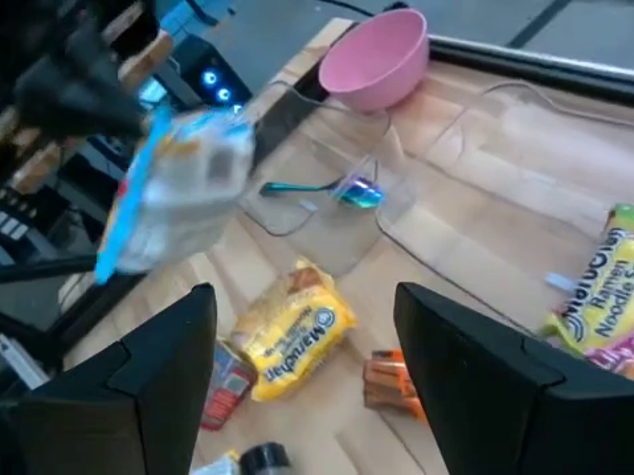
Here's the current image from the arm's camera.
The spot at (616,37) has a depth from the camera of 1592 mm.
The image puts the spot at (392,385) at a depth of 352 mm.
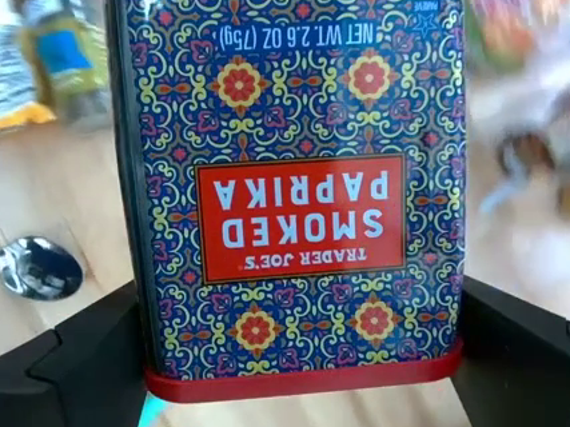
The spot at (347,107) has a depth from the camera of 77 mm.
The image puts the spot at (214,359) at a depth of 79 mm.
